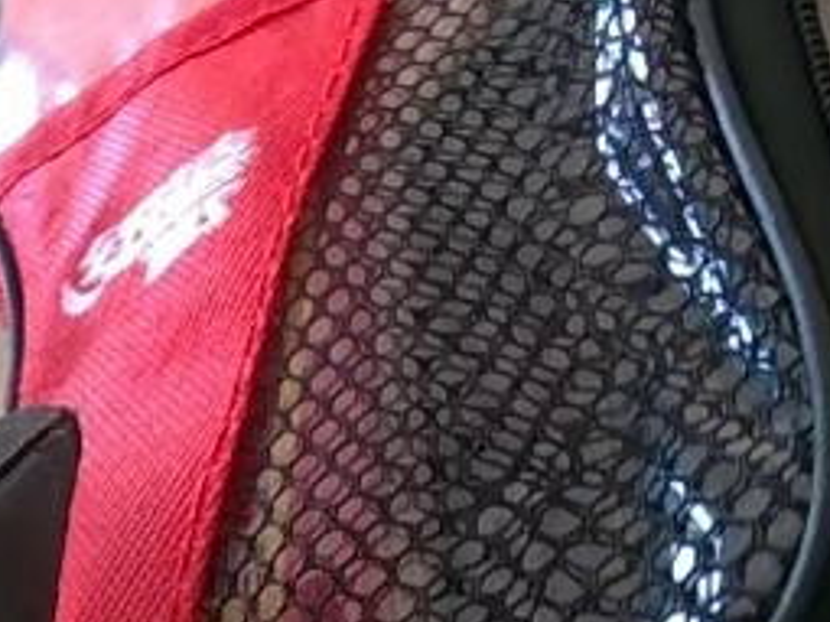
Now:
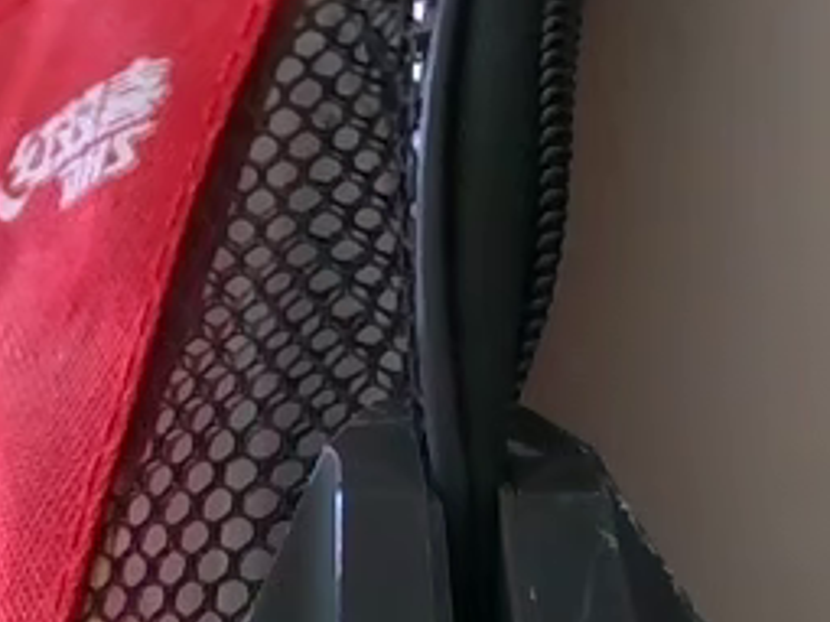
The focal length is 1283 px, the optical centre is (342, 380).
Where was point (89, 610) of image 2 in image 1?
moved
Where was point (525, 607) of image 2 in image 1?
on the gripper
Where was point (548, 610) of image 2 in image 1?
on the gripper
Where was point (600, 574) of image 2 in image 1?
on the gripper
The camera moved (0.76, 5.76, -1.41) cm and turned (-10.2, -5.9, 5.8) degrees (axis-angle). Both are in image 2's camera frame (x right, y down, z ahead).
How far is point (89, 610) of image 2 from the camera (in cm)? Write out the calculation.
In image 1: it moved, so can't triangulate
Depth by eye ≈ 13.3 cm
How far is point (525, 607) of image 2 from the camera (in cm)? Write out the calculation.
In image 1: it moves with the camera, so can't triangulate
Depth by eye ≈ 9.5 cm
